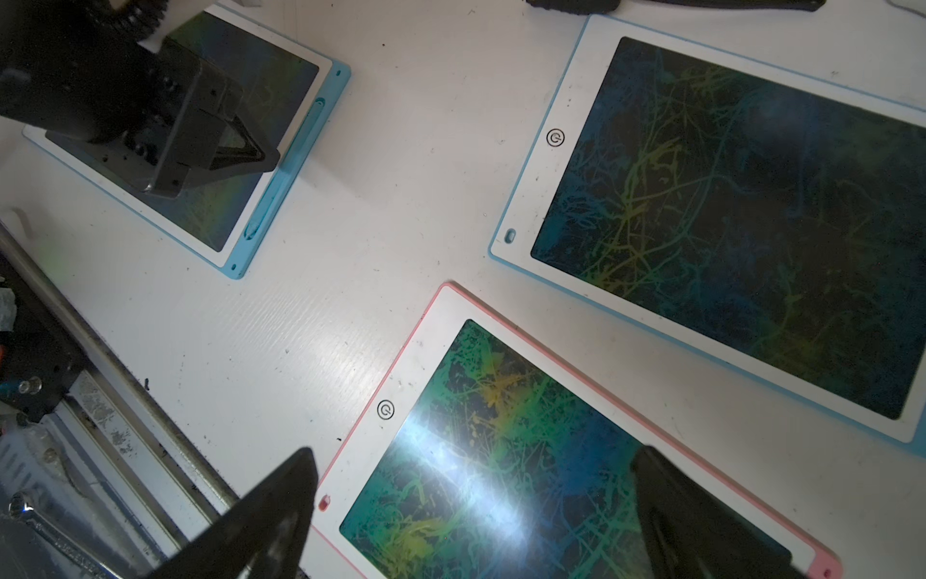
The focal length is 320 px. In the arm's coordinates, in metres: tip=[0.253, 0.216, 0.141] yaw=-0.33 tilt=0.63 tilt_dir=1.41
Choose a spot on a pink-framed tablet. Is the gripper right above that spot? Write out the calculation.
Pink-framed tablet: at (401, 365)
Spot straight below the gripper: (490, 397)
Error right in the picture ≈ -0.063 m
Error up in the picture ≈ 0.018 m
Picture right, in the arm's axes = (cos(yaw), sin(yaw)) = (cos(-0.33), sin(-0.33)) = (0.946, -0.324)
Picture up, in the arm's axes = (-sin(yaw), cos(yaw)) = (0.324, 0.946)
Move = error right × picture right + error up × picture up = -0.063 × (0.946, -0.324) + 0.018 × (0.324, 0.946) = (-0.054, 0.037) m
Target = tip + move = (0.253, 0.216) + (-0.054, 0.037) = (0.199, 0.253) m
Distance to move = √((-0.054)² + 0.037²) = 0.065 m
Lined up (within 0.02 m)? 0.065 ≥ 0.02, so no
